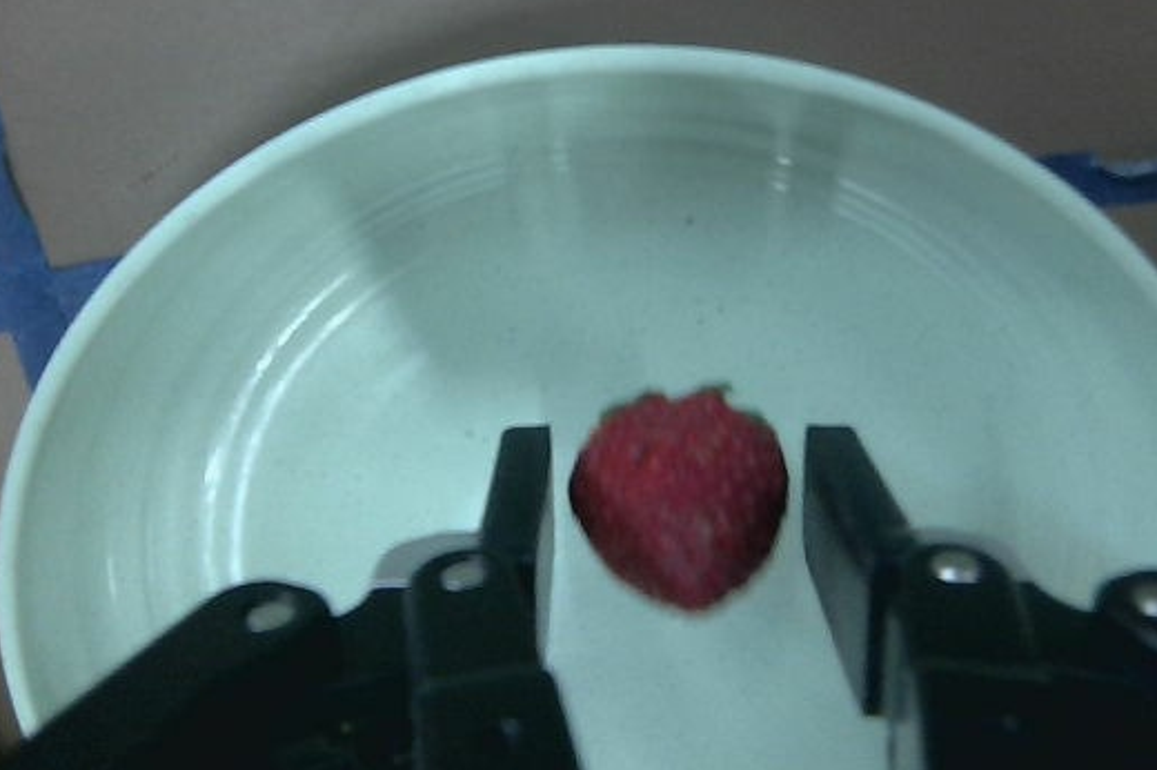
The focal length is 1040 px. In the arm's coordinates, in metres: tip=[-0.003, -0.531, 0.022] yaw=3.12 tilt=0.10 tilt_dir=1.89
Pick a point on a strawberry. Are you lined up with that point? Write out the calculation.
Strawberry: pixel (679, 495)
Where the gripper would land: (682, 487)
Offset right in the image ≈ -0.001 m
Offset up in the image ≈ 0.008 m
Image right, in the arm's axes = (cos(yaw), sin(yaw)) = (cos(3.12), sin(3.12)) = (-1.000, 0.022)
Image up, in the arm's axes = (-sin(yaw), cos(yaw)) = (-0.022, -1.000)
Move = offset right × image right + offset up × image up = -0.001 × (-1.000, 0.022) + 0.008 × (-0.022, -1.000) = (0.001, -0.008) m
New position = tip + move = (-0.003, -0.531) + (0.001, -0.008) = (-0.002, -0.539) m
Length of the move = √(0.001² + (-0.008)²) = 0.008 m
Lined up (within 0.02 m)? 0.008 < 0.02, so yes
